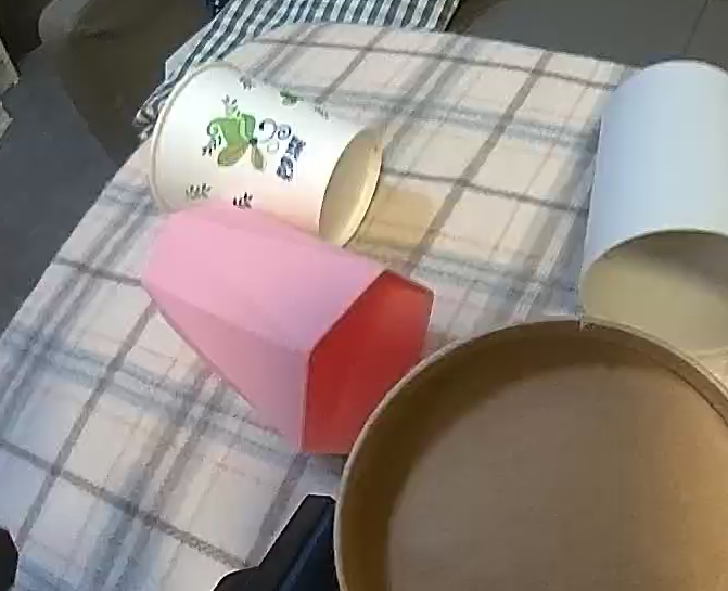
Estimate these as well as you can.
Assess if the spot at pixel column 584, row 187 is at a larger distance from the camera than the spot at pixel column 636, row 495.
yep
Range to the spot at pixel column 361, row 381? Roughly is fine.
21 cm
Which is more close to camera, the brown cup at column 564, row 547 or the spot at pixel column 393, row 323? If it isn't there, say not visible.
the brown cup at column 564, row 547
